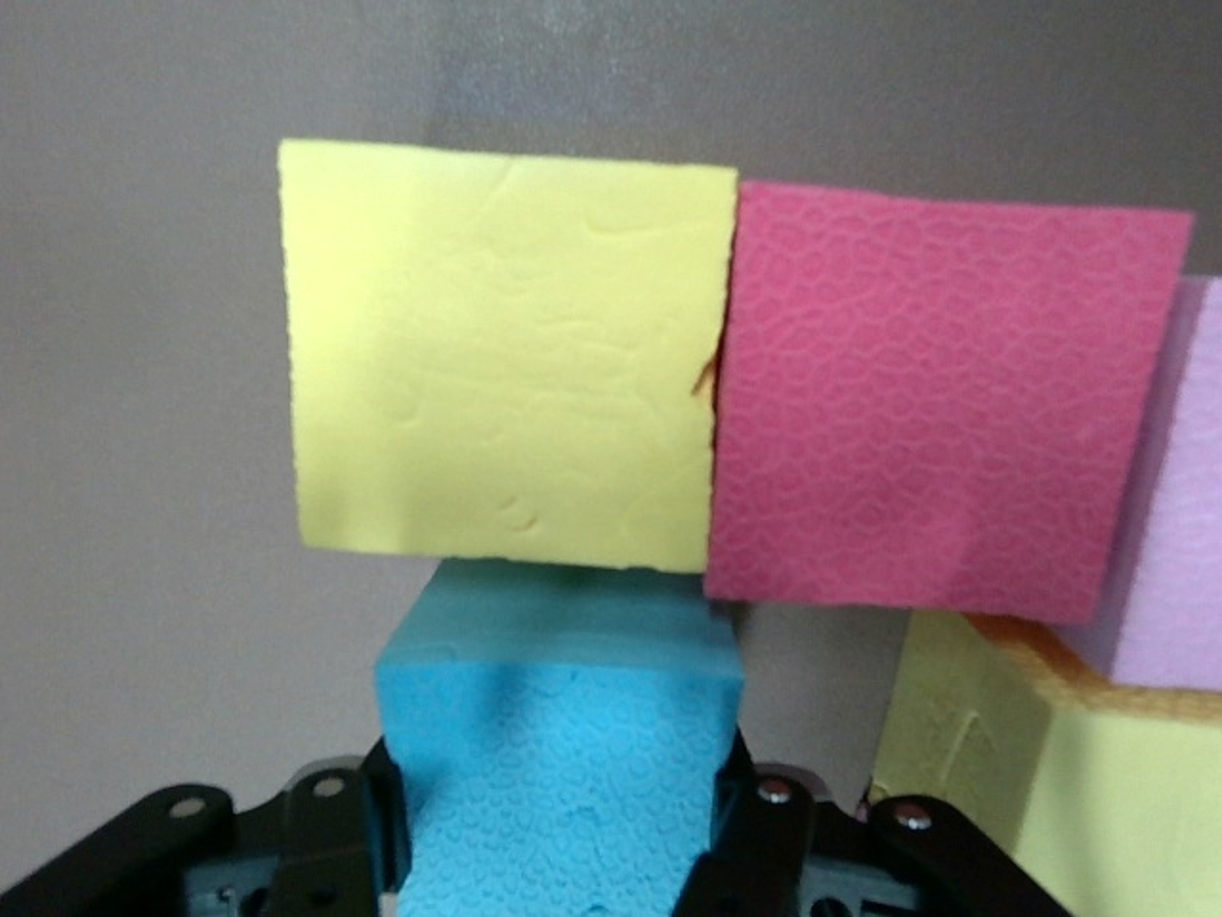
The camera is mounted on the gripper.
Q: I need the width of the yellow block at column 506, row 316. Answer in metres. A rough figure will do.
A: 0.06 m
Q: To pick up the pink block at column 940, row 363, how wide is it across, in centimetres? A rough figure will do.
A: 6 cm
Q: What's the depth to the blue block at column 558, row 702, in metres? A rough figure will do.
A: 0.11 m
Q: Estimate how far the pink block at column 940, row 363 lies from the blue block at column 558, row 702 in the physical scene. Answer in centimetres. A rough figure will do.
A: 7 cm
